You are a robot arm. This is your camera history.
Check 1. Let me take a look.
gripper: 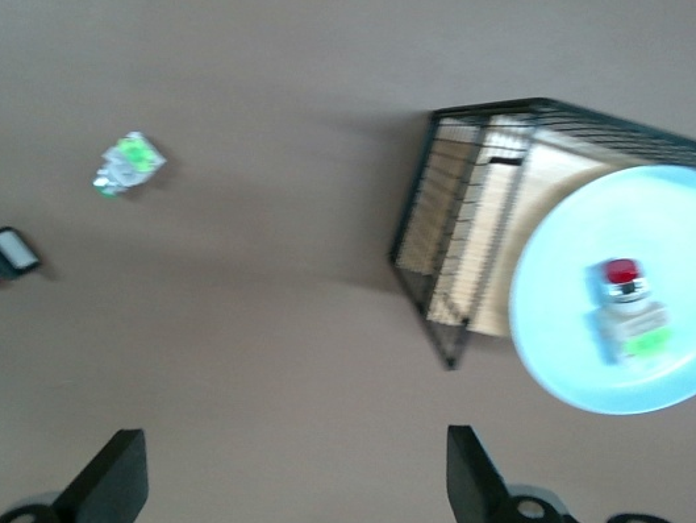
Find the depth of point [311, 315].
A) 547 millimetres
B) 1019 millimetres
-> A
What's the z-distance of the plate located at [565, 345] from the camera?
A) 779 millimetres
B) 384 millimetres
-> B
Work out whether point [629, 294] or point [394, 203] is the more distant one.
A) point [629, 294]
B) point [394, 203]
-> B
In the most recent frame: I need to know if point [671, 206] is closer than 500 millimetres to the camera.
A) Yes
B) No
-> A
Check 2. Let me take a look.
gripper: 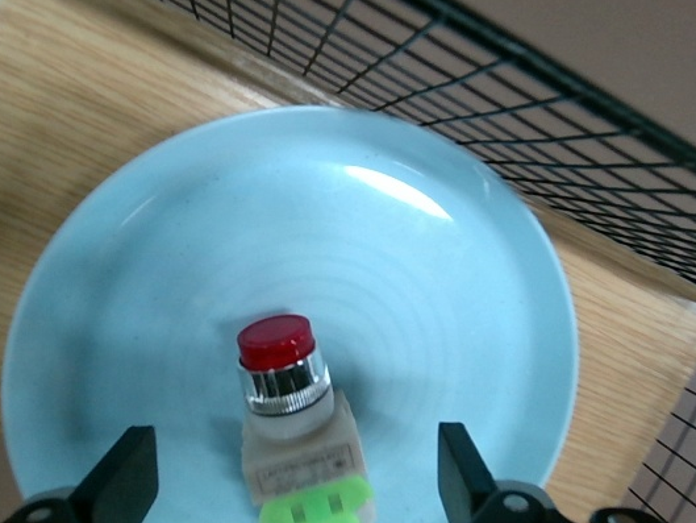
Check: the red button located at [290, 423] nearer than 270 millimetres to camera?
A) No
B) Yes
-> B
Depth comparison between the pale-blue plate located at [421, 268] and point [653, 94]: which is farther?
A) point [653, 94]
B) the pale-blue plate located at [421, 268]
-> A
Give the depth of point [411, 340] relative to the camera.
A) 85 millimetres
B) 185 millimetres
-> B
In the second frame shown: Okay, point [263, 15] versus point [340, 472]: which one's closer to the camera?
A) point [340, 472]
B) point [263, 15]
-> B
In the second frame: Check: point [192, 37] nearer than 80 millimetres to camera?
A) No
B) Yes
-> A
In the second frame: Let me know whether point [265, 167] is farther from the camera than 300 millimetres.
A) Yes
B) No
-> B
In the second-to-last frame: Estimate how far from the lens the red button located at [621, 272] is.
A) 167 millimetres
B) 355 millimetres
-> B
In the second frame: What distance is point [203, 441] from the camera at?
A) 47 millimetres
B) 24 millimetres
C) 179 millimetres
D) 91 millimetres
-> C
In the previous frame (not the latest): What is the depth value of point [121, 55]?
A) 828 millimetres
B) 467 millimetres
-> B
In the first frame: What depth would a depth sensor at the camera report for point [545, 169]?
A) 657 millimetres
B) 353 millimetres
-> B
